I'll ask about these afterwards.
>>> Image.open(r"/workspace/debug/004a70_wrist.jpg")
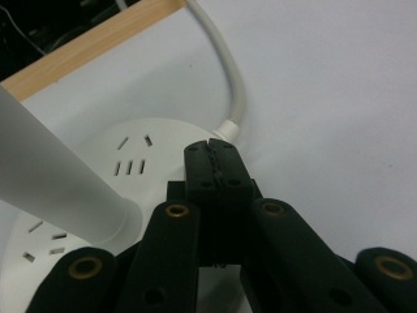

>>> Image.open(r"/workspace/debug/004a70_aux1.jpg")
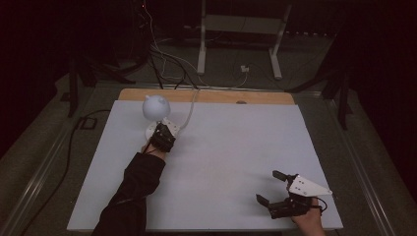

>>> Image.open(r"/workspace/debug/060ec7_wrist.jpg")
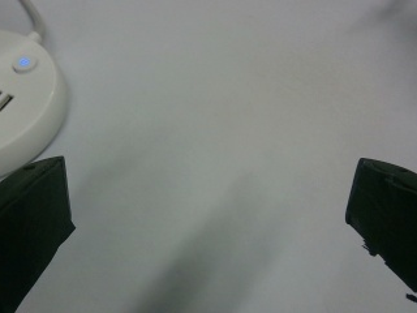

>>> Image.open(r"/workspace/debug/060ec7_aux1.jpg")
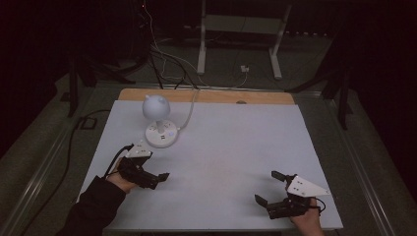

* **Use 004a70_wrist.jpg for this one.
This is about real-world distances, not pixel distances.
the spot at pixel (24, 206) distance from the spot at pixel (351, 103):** 6.2 inches
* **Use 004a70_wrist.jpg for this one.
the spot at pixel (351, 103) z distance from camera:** 6.2 inches
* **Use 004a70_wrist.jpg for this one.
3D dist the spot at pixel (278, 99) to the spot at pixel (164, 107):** 2.9 inches
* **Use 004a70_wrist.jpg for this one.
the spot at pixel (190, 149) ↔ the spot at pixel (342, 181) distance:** 3.0 inches
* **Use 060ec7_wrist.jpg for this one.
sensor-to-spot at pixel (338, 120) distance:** 9.6 inches
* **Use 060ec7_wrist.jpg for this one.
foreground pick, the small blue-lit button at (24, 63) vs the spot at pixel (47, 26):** the small blue-lit button at (24, 63)
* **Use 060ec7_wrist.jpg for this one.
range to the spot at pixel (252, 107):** 9.3 inches
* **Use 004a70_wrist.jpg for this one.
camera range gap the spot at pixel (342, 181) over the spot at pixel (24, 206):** 2.4 inches
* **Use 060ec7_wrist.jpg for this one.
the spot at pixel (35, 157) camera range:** 7.1 inches
